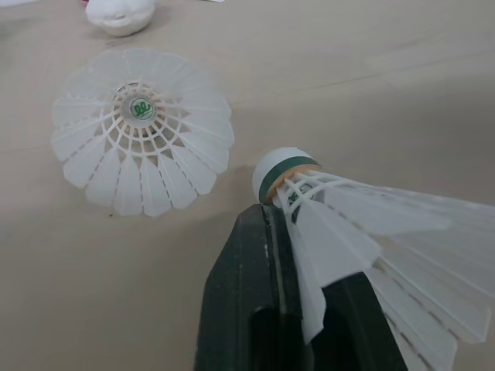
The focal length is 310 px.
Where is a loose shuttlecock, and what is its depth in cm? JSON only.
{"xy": [141, 131], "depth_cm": 13.6}
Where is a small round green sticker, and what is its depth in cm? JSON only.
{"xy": [140, 109], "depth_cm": 13.6}
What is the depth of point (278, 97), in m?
0.174
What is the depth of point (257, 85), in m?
0.188
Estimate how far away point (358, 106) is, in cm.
15.9
